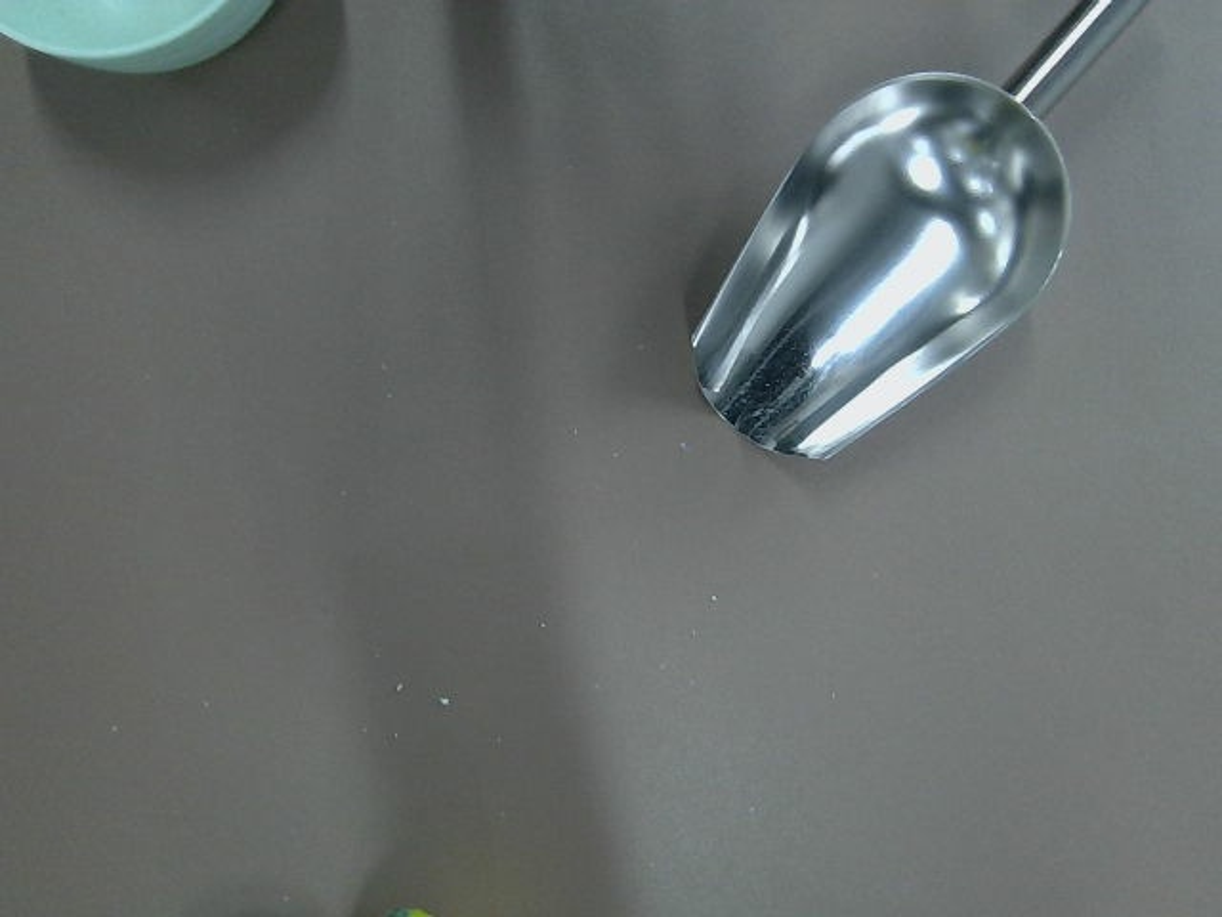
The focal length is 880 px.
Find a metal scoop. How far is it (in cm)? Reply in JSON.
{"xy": [879, 268], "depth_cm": 33.2}
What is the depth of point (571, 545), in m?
0.364
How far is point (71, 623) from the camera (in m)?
0.373
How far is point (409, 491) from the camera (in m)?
0.366
